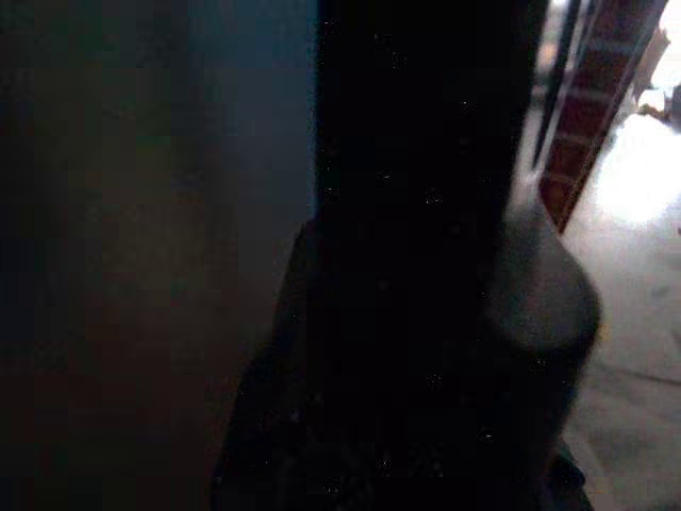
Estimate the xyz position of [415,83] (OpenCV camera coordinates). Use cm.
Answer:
(0.8, -2.0, 5.0)

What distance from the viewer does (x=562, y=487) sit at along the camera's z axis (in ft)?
0.211

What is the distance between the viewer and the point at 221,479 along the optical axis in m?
0.064

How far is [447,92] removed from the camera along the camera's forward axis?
50mm

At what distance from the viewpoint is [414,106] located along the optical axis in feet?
0.165

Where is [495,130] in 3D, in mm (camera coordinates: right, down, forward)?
(18, -15, 51)

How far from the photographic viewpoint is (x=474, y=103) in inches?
1.97

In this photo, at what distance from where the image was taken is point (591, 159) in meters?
0.498

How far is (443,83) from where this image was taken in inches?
1.95

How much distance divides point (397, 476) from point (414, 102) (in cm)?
4.8

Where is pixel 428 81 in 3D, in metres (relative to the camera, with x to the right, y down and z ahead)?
(0.010, -0.020, 0.050)

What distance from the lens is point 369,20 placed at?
49 mm

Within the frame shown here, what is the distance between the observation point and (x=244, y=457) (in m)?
0.063
